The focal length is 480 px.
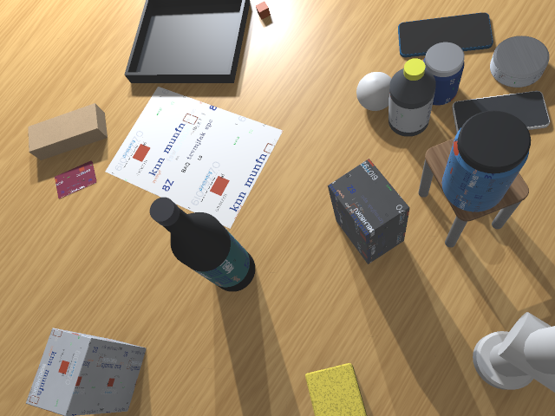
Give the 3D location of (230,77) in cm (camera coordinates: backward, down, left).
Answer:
(-93.8, -25.6, 9.3)

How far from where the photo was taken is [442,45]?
0.780m

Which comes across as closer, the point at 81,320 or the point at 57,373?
the point at 57,373

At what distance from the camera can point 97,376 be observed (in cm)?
66.9

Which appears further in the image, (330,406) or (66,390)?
(330,406)

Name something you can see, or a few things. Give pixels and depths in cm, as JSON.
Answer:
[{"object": "bottle", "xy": [205, 245], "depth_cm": 61.5}, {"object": "can", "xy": [519, 61], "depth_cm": 81.4}, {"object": "phone", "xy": [445, 30], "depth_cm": 89.3}, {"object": "ball", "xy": [374, 91], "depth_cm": 81.6}]

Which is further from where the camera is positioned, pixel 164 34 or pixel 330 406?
pixel 164 34

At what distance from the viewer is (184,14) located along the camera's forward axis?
3.418 ft

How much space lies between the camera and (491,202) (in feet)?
1.974

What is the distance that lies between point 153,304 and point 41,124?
17.96 inches

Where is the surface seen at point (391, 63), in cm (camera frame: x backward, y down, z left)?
(-90.0, -26.8, -21.2)

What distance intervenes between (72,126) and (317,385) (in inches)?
26.72

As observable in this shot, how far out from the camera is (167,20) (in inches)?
41.14

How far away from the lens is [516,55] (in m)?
0.818

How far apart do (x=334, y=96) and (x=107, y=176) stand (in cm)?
46.6

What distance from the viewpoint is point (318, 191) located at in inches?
33.02

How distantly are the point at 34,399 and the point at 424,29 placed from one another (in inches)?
34.76

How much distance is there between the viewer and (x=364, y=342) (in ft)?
2.419
